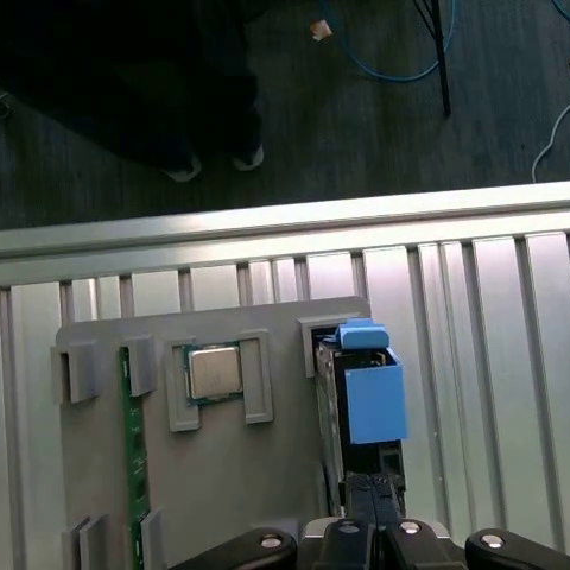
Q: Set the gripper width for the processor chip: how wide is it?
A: I'd say 3.1cm.
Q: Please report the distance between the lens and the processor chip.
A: Estimated at 29.6cm.
